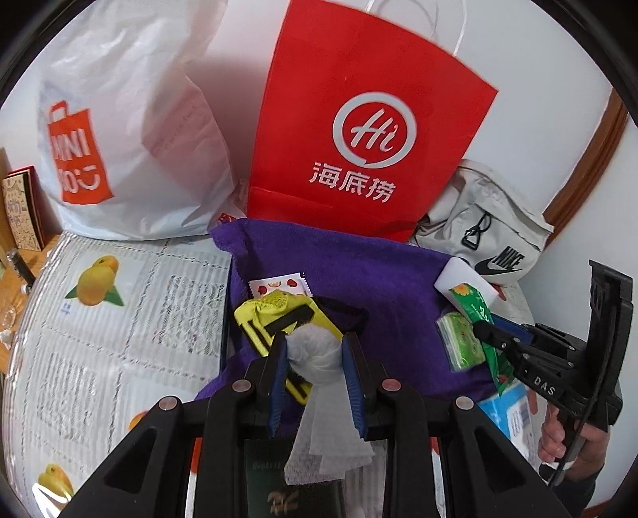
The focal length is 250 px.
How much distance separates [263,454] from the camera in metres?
0.11

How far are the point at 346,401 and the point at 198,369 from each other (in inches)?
5.43

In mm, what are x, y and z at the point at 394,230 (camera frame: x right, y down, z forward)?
(107, -62, 311)

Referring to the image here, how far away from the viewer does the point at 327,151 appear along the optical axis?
0.737 feet

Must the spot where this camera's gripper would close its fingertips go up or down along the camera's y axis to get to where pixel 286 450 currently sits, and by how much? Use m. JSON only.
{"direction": "down", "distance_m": 0.066}

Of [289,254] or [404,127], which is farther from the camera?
[289,254]

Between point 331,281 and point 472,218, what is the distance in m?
0.24

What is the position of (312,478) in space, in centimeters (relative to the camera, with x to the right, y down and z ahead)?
(-0.1, 9.9, 9.1)

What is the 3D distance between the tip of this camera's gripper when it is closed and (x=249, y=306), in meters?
0.08

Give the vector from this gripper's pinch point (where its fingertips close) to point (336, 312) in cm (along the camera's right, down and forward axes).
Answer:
(2.1, -0.1, 9.6)

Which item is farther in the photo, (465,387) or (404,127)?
(465,387)

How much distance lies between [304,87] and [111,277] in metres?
0.27

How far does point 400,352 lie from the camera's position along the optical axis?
0.25m

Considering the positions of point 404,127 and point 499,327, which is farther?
point 404,127

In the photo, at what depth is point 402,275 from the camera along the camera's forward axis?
0.32m

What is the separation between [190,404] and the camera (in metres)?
0.07

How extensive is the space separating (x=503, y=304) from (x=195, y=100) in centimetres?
56.8

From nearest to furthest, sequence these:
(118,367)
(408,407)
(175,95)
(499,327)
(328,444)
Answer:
(408,407), (328,444), (175,95), (118,367), (499,327)

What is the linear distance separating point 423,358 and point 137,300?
31.2 cm

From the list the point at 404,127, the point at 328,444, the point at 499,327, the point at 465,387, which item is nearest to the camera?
the point at 328,444

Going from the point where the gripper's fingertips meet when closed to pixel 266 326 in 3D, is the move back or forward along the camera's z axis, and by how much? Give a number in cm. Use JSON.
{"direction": "forward", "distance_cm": 6.6}

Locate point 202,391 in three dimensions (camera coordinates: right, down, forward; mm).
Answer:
(-78, 79, 143)

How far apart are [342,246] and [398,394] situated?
8.95 inches

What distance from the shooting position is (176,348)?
185 millimetres

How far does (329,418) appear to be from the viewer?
0.330 ft

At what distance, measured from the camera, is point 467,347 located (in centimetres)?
24.4

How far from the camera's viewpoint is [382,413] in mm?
68
